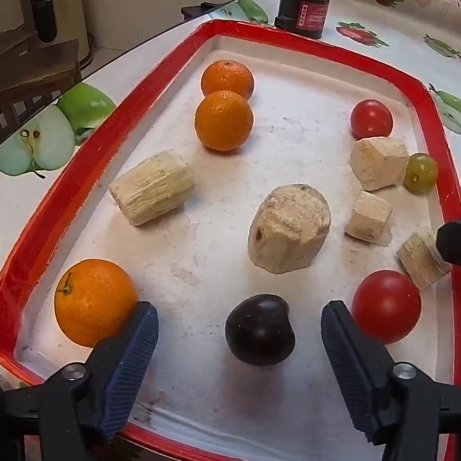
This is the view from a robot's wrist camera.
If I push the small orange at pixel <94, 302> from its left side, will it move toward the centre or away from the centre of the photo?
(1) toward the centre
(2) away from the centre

1

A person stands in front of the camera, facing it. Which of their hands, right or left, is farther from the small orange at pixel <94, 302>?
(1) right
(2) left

2

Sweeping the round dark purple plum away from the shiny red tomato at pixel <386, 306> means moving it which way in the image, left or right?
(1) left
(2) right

1

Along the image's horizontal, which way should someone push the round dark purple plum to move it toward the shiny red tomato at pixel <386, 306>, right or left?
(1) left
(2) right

2

